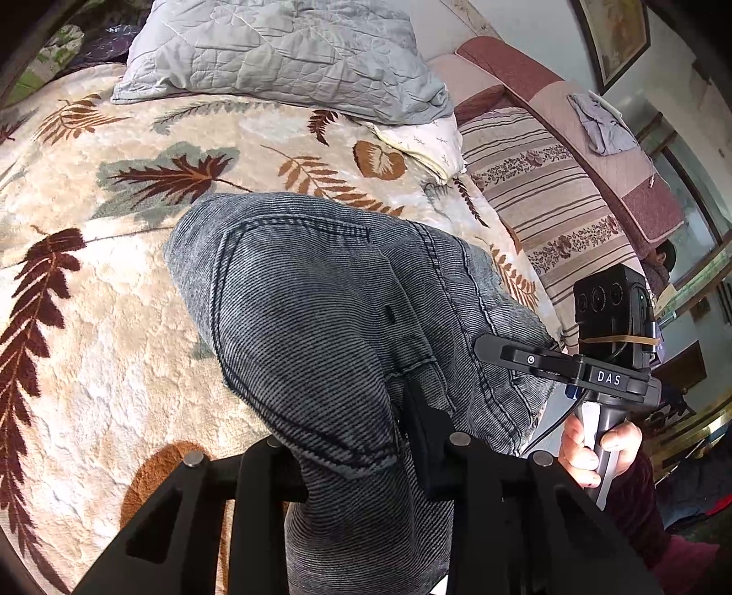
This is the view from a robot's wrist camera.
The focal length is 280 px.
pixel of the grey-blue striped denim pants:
<320, 311>
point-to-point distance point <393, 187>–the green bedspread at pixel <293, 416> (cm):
Not in the image.
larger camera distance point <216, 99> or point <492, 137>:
point <492, 137>
